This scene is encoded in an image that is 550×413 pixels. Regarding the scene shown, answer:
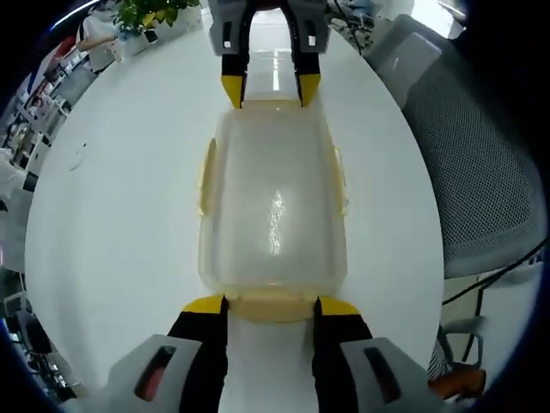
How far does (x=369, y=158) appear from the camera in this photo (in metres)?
0.165

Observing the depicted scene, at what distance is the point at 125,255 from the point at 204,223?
0.365 ft

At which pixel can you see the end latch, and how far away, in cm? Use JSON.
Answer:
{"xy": [271, 307], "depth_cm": 10.7}

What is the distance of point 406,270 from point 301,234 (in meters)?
0.111

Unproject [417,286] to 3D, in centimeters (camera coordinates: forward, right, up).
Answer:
(12.5, 14.0, -7.2)

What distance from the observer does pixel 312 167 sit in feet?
0.481

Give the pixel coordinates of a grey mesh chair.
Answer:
(480, 172)

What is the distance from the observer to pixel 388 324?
0.118 meters

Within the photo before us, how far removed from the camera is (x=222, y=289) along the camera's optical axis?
0.408 feet

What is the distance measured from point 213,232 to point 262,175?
6.0 cm

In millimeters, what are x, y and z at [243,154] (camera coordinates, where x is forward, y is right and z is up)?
(169, -29, 56)

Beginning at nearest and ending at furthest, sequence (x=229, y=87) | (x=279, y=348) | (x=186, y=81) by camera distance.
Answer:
1. (x=279, y=348)
2. (x=229, y=87)
3. (x=186, y=81)

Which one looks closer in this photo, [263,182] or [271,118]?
[263,182]

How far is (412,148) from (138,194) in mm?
334

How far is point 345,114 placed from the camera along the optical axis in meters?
0.185

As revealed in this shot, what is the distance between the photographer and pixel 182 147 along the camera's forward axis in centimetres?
18.1

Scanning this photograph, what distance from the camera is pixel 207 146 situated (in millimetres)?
177

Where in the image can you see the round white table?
(112, 172)

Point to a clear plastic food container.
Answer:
[273, 206]

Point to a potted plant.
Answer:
[150, 13]

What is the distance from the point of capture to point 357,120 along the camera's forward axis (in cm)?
18.1

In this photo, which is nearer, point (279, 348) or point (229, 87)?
point (279, 348)
